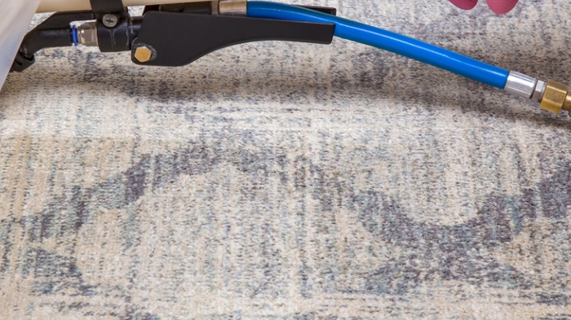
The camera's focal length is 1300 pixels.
<question>What's the distance to the blue hose at [387, 42] from the camera position (cm)?</question>
<answer>89.5</answer>
<question>What's the distance from my viewpoint to point [172, 195] (cm)?</question>
<answer>87.8</answer>
<question>Point [239, 231] — depth (cm)?</question>
<answer>85.7</answer>
<question>Please compute the straight-line distance between the blue hose at [387, 42] and point [383, 91]. In cm, please.</question>
<answer>6.3</answer>
<question>In this picture, how far from the camera is point [414, 191] (cm)?</question>
<answer>87.9</answer>
<question>Let me know the depth of point [383, 91]. In cm, please.</question>
<answer>94.7</answer>
<question>Tell me the distance between point [239, 231] and point [414, 191]. In cm, please.</question>
<answer>12.3</answer>
